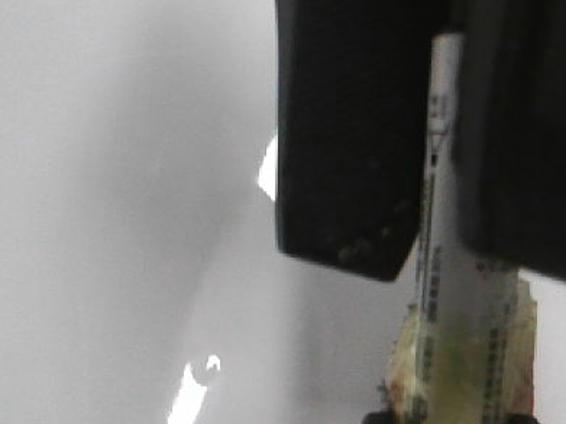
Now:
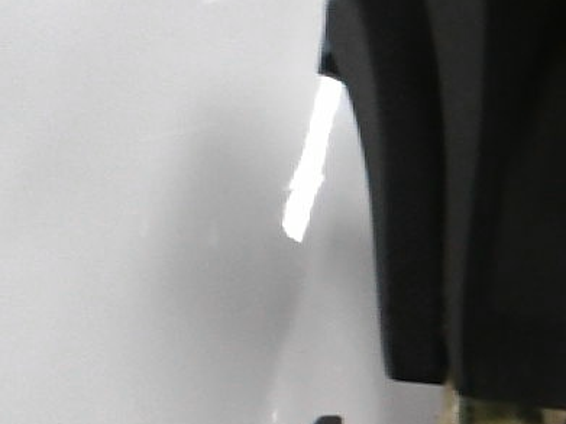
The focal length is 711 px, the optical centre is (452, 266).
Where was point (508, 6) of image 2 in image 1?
moved
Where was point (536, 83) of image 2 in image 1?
moved
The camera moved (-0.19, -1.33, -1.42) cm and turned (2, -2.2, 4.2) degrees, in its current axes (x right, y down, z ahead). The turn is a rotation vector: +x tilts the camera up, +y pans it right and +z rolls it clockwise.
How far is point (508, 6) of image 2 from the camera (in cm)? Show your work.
In image 1: it moved, so can't triangulate
Depth ≈ 10.5 cm
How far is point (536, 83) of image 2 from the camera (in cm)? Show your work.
In image 1: it moved, so can't triangulate
Depth ≈ 11.2 cm
